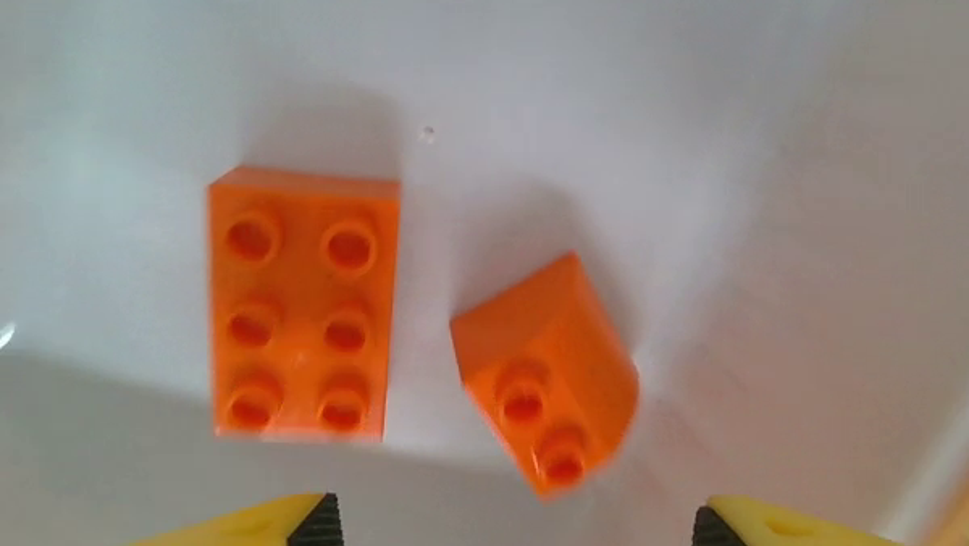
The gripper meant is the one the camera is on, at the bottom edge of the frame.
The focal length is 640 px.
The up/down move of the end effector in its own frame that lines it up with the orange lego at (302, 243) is 3 cm up.
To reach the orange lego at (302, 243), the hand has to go left.
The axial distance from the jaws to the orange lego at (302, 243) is 3 cm.
